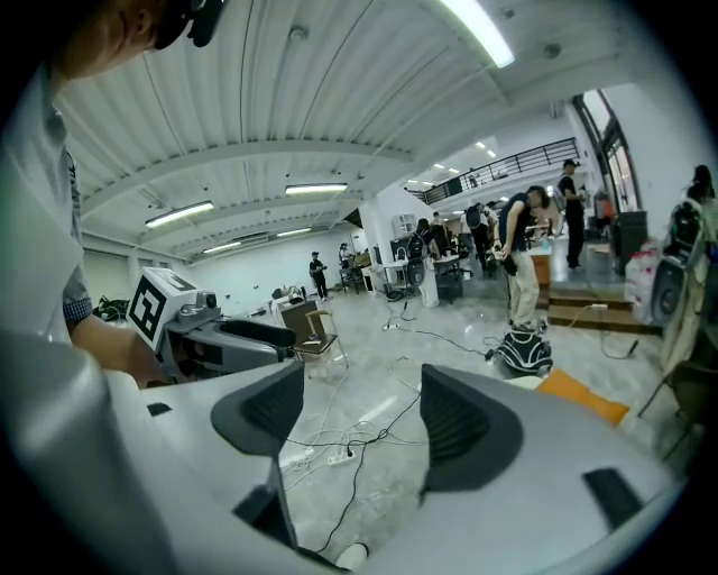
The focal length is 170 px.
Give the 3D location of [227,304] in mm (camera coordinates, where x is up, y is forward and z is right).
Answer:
(-598, 3929, -3667)

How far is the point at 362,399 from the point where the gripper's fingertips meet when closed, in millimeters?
1474

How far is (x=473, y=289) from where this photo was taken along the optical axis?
2649 mm

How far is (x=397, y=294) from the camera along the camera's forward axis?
3770 mm

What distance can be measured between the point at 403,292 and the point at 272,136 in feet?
11.950

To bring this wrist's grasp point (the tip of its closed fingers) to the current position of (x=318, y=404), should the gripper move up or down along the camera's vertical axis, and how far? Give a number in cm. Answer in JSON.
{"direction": "down", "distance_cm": 101.7}

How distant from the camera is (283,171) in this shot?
2351 mm

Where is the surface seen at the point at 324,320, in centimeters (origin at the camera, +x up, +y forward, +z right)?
(-78.9, 347.9, -77.0)

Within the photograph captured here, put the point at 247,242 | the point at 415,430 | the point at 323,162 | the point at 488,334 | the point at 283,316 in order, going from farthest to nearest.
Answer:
the point at 247,242 → the point at 323,162 → the point at 283,316 → the point at 488,334 → the point at 415,430

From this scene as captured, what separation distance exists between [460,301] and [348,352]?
2036 mm

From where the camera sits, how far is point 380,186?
375.6cm

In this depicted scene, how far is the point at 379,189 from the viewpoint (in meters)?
3.811

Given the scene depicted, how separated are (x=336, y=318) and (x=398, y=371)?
2184mm

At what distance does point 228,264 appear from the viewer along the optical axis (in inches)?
153.40

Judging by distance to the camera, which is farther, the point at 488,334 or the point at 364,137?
the point at 364,137

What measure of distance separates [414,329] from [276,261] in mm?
3961

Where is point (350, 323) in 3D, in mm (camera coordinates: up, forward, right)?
(-734, 2996, -196)

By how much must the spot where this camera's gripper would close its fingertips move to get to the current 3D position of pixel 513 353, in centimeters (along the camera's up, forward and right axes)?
(-47.9, 87.4, 115.6)

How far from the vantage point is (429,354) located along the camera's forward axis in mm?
1616

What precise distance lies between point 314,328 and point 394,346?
0.982m

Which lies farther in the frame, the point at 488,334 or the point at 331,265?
the point at 331,265

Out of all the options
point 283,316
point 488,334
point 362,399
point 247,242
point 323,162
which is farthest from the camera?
point 247,242

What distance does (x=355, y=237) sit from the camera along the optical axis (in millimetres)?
5050

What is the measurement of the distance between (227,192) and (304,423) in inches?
136.93

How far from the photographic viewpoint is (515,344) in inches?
40.97

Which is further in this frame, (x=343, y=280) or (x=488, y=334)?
(x=343, y=280)

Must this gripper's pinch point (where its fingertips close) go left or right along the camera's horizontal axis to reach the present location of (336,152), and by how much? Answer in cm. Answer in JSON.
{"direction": "left", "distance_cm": 34.4}
